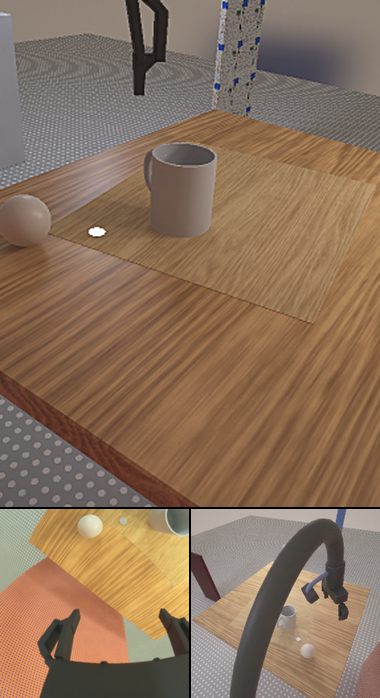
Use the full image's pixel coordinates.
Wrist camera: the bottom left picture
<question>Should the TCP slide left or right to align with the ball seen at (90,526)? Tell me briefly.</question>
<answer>Left, no doubt.</answer>
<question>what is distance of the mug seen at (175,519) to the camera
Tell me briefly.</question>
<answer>The depth is 0.186 meters.</answer>
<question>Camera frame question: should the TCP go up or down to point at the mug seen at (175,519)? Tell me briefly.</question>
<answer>Shift up, then it points at the mug seen at (175,519).</answer>
